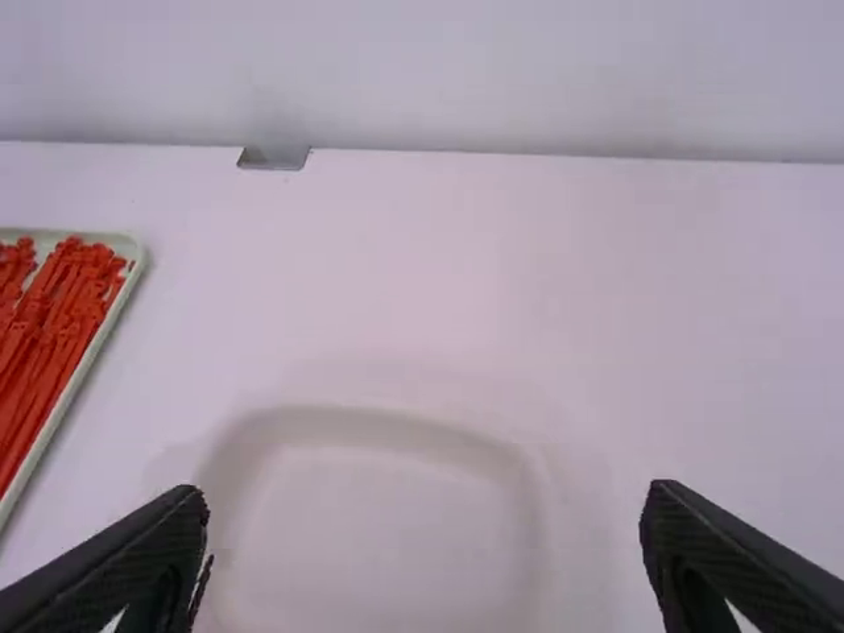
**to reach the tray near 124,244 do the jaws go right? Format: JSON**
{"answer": false}

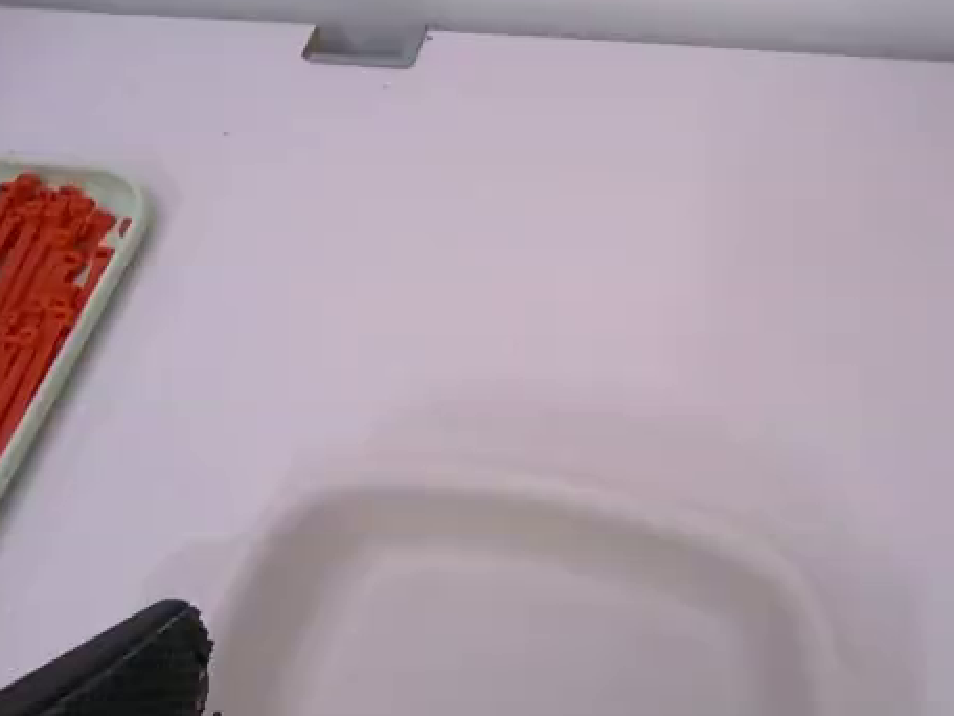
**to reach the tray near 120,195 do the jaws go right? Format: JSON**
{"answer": false}

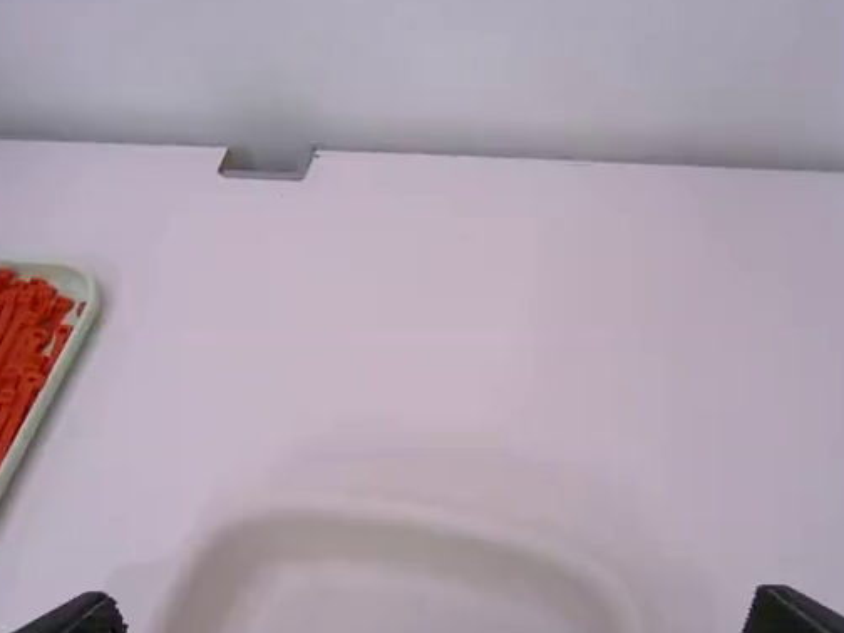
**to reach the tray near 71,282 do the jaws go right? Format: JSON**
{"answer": false}

